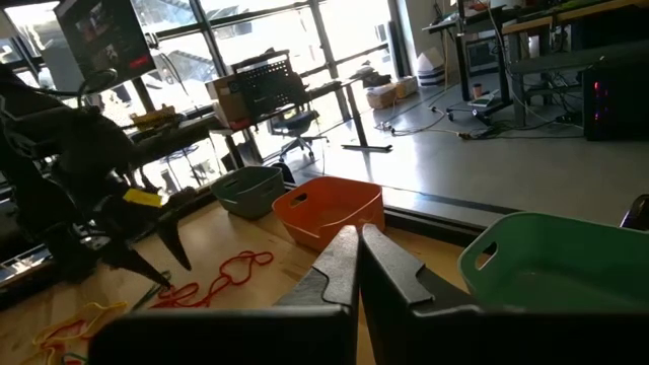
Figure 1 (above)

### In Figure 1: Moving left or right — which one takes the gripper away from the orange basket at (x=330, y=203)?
right

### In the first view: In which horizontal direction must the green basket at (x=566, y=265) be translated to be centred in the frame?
left

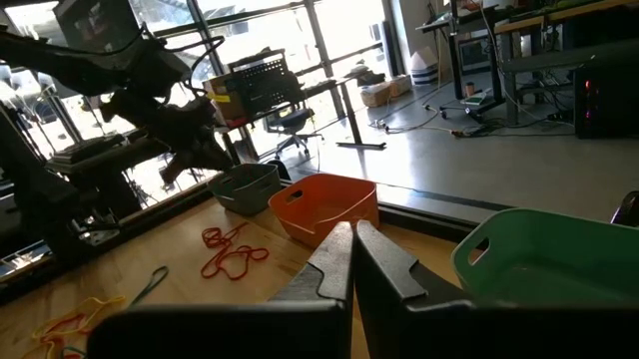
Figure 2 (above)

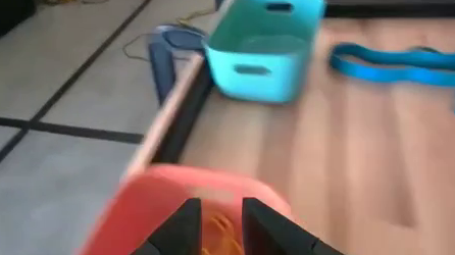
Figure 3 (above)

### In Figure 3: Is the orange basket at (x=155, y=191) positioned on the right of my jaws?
no

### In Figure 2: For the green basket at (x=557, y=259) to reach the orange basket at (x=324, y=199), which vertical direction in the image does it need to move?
up

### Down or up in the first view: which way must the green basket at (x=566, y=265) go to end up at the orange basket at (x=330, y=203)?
up

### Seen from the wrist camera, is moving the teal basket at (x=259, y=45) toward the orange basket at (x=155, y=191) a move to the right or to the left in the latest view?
left

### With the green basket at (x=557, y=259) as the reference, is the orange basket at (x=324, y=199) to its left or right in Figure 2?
left

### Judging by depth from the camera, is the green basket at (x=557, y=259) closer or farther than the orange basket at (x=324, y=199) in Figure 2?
closer

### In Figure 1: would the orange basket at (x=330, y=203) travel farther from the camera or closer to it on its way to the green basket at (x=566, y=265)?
closer

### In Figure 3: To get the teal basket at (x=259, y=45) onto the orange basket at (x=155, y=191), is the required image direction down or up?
down

